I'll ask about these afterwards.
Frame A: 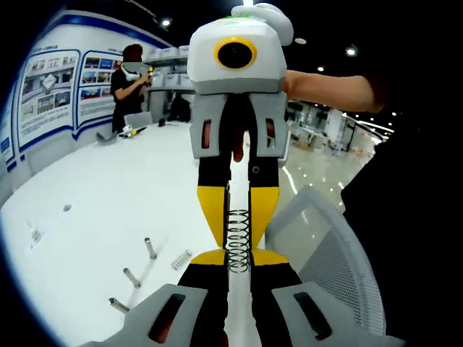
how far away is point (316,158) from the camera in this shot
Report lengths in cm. 426.4 cm
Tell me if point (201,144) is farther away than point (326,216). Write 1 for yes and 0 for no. 0
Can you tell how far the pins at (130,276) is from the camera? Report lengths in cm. 16.1 cm
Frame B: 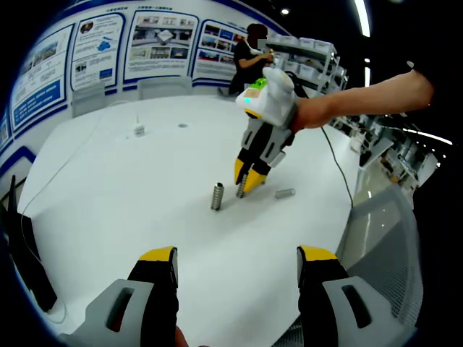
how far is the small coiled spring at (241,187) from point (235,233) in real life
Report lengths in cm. 8.8 cm
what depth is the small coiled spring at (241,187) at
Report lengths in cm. 28.7 cm
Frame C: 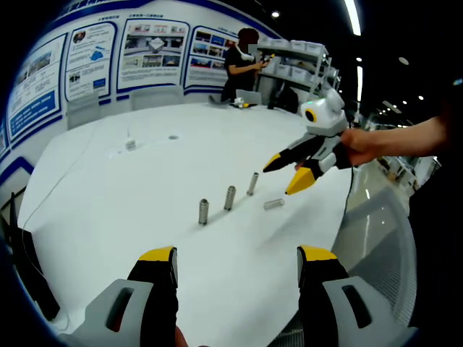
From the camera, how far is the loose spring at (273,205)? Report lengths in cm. 32.8 cm
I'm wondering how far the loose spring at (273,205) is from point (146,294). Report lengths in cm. 31.2 cm
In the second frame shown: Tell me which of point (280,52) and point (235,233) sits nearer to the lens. point (235,233)
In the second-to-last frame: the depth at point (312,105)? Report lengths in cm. 20.2 cm
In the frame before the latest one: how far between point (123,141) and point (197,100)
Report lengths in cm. 65.3 cm
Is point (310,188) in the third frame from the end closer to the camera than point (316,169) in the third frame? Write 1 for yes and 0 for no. 0
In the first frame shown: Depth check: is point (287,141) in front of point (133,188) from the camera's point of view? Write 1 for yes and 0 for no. 1
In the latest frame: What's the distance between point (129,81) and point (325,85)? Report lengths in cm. 360.5 cm
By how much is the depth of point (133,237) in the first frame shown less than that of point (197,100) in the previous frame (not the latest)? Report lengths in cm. 61.6 cm
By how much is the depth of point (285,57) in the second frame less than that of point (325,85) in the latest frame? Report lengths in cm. 38.9 cm
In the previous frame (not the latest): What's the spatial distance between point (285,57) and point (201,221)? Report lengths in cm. 310.4 cm
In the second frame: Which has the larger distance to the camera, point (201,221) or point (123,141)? point (123,141)
